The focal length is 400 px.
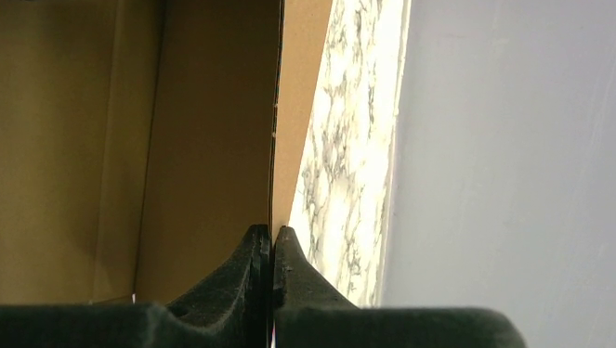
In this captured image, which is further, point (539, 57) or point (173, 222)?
point (539, 57)

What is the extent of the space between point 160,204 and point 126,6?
0.354 ft

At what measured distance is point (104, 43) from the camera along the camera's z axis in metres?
0.205

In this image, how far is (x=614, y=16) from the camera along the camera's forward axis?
17.42 inches

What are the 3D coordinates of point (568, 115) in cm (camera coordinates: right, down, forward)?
(30.9, -6.9, 49.3)

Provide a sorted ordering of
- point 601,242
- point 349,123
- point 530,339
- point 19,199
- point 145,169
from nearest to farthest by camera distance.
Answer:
point 19,199 → point 145,169 → point 349,123 → point 601,242 → point 530,339

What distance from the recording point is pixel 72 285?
0.704 feet

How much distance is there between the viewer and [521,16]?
1.610 ft

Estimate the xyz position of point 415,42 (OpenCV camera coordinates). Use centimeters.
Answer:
(15.0, -18.4, 57.4)

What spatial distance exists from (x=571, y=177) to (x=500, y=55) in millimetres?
176

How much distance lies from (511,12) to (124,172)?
0.481 metres

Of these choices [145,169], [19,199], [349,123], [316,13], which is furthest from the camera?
[349,123]

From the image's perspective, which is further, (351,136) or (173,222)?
(351,136)

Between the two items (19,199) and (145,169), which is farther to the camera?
(145,169)

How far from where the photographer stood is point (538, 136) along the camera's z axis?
0.519 metres

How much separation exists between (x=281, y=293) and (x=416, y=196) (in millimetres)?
589

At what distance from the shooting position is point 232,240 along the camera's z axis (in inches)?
6.93

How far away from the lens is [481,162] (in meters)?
0.570

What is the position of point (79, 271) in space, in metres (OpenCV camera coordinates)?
(-0.128, 0.054, 0.216)

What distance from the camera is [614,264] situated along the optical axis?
0.511 meters

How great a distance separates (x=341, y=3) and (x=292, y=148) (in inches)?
12.17

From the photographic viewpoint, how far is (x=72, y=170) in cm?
20.3

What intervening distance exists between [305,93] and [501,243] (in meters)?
0.543
